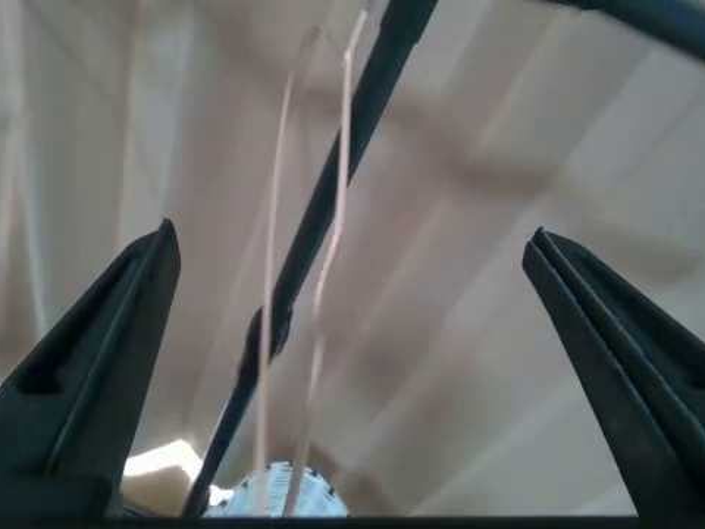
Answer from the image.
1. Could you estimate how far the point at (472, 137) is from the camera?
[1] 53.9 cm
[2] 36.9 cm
[1] 53.9 cm
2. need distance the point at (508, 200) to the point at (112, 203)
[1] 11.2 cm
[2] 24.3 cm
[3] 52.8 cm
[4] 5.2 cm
[3] 52.8 cm
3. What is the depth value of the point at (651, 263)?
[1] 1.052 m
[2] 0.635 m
[2] 0.635 m
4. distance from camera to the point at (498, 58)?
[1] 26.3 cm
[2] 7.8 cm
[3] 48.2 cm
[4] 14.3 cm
[3] 48.2 cm
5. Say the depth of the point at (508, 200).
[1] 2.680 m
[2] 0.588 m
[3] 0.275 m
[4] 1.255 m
[2] 0.588 m
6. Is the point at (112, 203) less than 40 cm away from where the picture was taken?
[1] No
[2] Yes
[1] No
